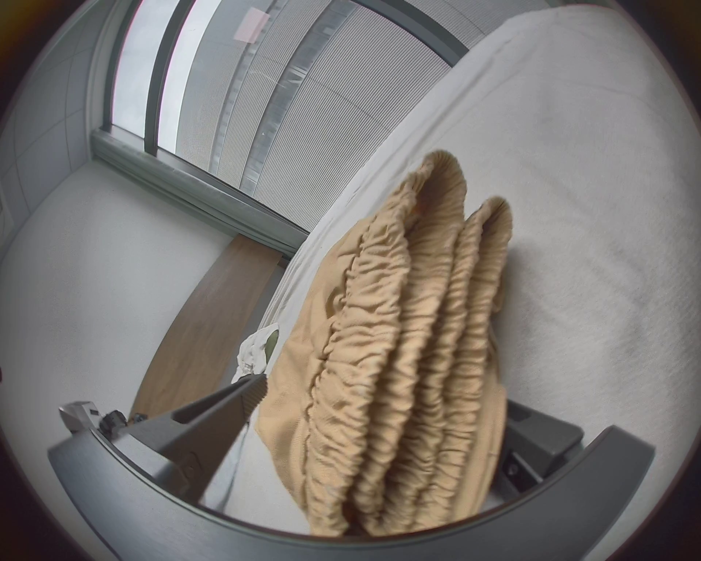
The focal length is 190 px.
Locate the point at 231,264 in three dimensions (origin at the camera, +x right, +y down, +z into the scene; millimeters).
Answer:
(-812, -116, 1162)

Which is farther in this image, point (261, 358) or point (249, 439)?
point (261, 358)

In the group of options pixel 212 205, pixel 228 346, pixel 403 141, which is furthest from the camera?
pixel 212 205

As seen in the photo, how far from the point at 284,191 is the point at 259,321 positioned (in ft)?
2.830

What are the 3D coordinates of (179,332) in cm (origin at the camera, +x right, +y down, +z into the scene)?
(-93.7, 27.9, 79.9)

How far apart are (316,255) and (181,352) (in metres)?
0.943

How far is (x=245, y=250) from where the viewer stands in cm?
127.0

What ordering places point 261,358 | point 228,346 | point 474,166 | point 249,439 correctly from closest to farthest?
point 474,166
point 249,439
point 261,358
point 228,346

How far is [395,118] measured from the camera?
2.425 feet

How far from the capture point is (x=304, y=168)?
1.023 metres

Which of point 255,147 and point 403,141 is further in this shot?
point 255,147

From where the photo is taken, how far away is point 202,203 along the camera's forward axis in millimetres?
1078

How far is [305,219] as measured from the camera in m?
1.295

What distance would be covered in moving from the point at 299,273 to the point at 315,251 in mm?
98

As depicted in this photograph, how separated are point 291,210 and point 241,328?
0.845 m

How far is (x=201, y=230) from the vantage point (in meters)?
1.210

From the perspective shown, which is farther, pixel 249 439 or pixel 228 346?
pixel 228 346

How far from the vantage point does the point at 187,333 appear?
0.821 m

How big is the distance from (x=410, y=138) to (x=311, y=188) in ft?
3.024

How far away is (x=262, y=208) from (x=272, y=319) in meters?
0.912

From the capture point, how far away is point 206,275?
103.5cm

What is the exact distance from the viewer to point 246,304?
1092 millimetres

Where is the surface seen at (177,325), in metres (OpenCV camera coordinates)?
(-0.958, 0.246, 0.808)
